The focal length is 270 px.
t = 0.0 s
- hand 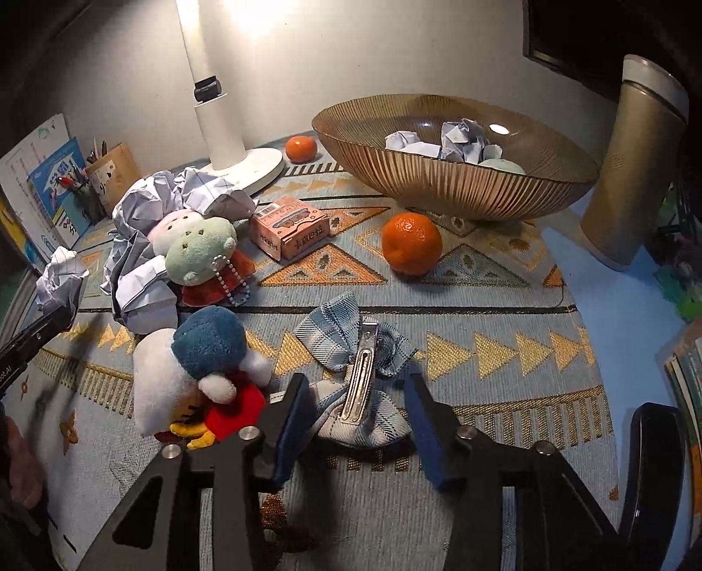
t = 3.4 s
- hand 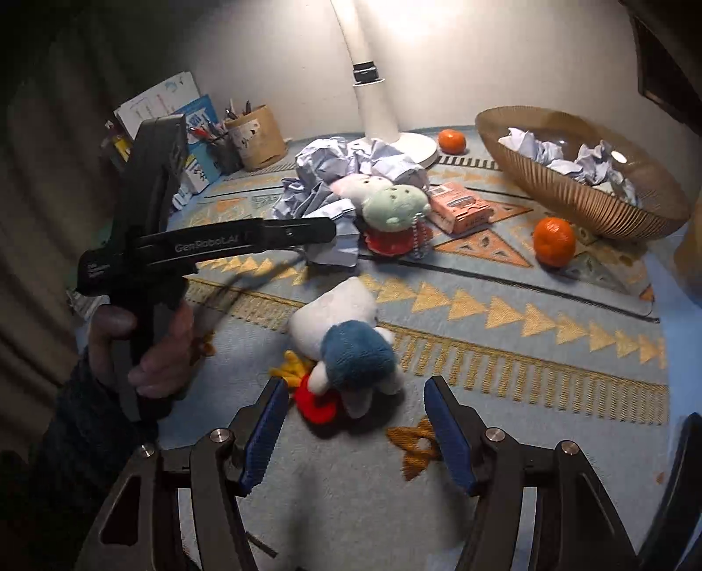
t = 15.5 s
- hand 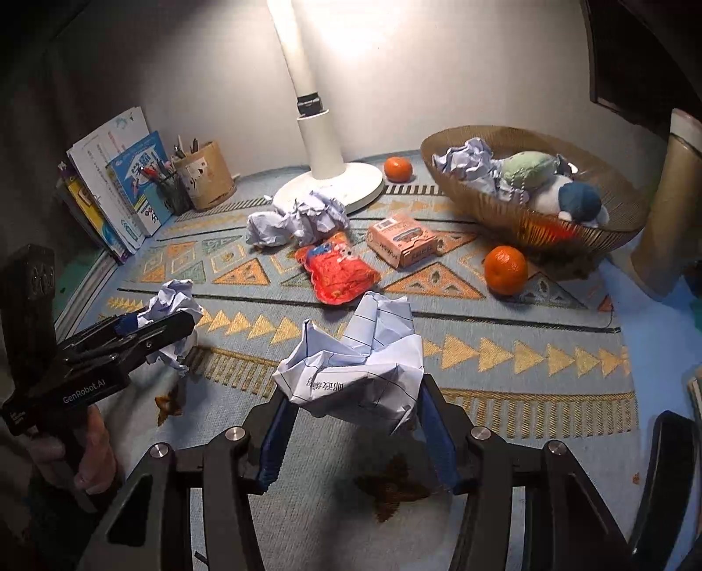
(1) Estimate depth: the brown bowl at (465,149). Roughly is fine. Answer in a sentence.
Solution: The scene depth at the brown bowl at (465,149) is 21 cm.
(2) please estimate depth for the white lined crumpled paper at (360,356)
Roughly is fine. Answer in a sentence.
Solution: The estimated depth of the white lined crumpled paper at (360,356) from the camera is 12 cm.
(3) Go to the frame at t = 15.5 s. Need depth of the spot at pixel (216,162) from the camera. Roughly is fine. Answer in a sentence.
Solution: The picture puts the spot at pixel (216,162) at a depth of 40 cm.
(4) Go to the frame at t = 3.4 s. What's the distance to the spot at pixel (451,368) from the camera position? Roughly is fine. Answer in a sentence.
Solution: The spot at pixel (451,368) lies at roughly 16 cm from the camera.
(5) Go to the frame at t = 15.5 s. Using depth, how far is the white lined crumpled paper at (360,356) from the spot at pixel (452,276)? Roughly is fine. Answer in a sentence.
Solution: Measured point to point, the white lined crumpled paper at (360,356) and the spot at pixel (452,276) are 15 cm apart.
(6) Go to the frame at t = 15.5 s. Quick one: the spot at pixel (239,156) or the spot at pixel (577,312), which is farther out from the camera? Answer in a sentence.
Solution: Of the spot at pixel (577,312) and the spot at pixel (239,156), the camera is farther from the spot at pixel (239,156).
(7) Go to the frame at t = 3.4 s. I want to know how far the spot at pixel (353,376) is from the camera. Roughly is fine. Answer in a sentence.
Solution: The scene depth at the spot at pixel (353,376) is 13 cm.
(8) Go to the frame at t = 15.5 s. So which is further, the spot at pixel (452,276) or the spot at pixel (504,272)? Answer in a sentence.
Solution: Comparing the spot at pixel (504,272) and the spot at pixel (452,276), the more distant object is the spot at pixel (452,276).
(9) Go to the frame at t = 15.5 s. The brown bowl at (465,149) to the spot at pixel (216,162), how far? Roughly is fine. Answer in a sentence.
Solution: The segment joining the brown bowl at (465,149) and the spot at pixel (216,162) has a length of 43 cm.
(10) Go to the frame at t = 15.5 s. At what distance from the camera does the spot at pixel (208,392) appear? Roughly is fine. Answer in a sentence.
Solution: The estimated depth of the spot at pixel (208,392) from the camera is 20 cm.
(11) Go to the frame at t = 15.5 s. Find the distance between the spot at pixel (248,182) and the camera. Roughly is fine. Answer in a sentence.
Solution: The spot at pixel (248,182) has a depth from the camera of 48 cm.
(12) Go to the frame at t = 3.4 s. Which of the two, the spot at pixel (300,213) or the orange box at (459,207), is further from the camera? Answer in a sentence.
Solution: Ranking the spot at pixel (300,213) and the orange box at (459,207) by depth, the farther comes out as the spot at pixel (300,213).
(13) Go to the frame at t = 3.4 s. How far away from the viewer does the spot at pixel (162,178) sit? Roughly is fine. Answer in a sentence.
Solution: The spot at pixel (162,178) is at a depth of 11 cm.
